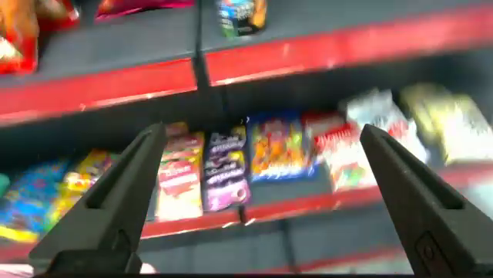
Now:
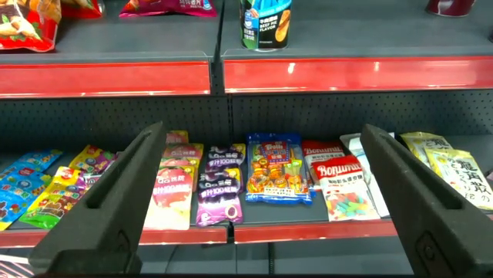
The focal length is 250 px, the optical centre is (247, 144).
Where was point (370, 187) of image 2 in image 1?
hidden
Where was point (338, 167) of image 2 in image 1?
[339, 135]
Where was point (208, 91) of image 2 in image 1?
[195, 86]
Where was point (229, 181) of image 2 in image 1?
[233, 165]
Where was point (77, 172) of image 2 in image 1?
[87, 176]
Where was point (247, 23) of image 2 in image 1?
[223, 12]
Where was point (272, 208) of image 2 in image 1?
[279, 184]
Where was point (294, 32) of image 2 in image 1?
[272, 11]
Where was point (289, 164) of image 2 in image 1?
[290, 140]
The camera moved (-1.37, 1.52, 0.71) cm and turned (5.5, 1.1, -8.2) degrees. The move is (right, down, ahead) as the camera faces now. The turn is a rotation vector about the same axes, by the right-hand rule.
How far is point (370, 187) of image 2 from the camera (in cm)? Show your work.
Match in image 1: hidden, so can't triangulate
Estimated depth ≈ 63.8 cm
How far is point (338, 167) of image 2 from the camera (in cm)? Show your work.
Match in image 1: (339, 135)
Lens distortion: small
With the camera's turn undone = (339, 135) rotated by (-5.5, -1.1, 8.2) degrees = (333, 172)
Disparity in x = 333 - 338 = -5 px, too small to triangulate
Estimated depth ≈ 65.2 cm
